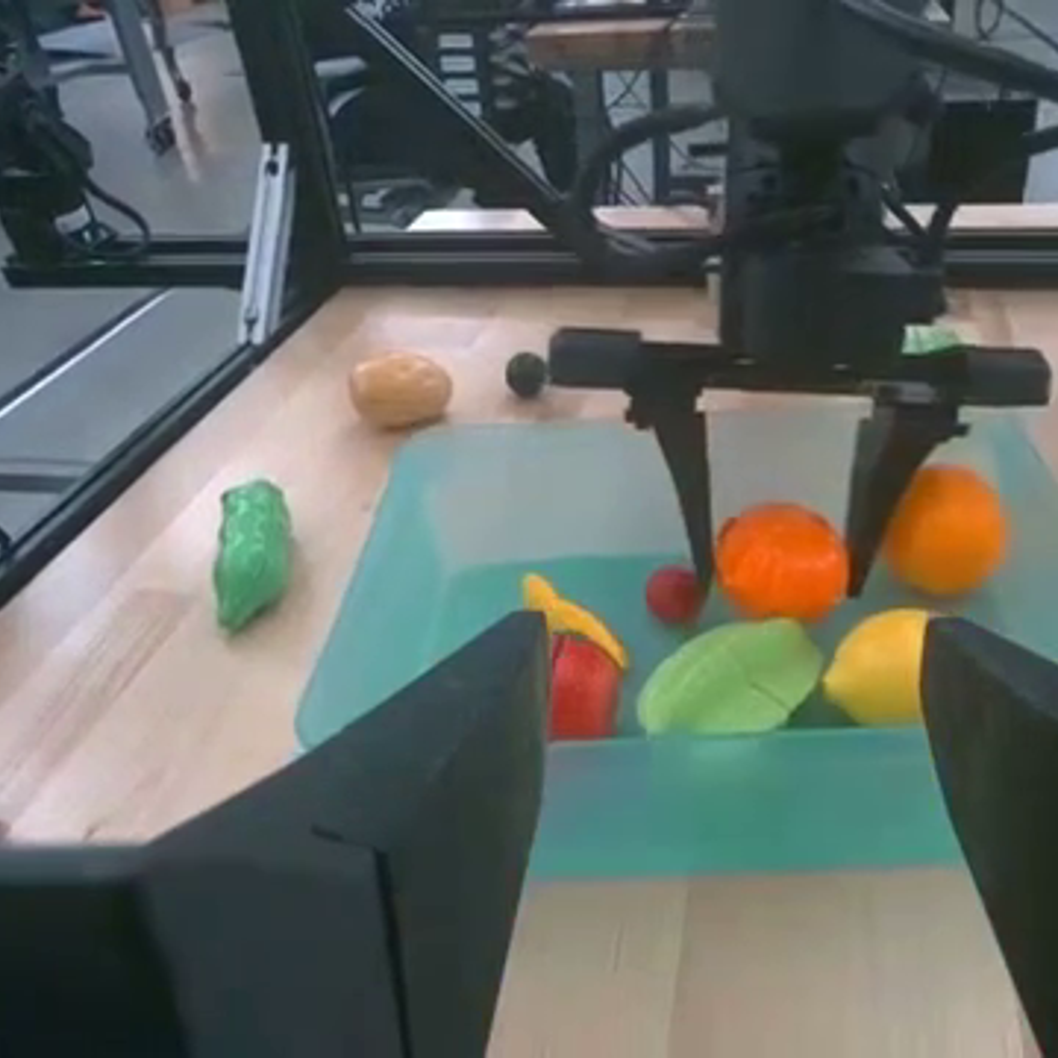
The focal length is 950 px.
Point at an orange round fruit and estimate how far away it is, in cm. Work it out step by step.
Location: (944, 545)
Edges: (922, 589), (979, 476)
Span in the image = sqrt((979 - 922)^2 + (589 - 476)^2) = 127 px
Actual span: about 5.1 cm
Depth = focal length * actual span / span in the image = 950 * 5.1 / 127 = 38.1 cm
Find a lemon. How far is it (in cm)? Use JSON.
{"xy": [871, 680], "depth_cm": 31.8}
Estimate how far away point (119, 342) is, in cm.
292.3
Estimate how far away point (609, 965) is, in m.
0.271
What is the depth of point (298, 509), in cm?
48.6
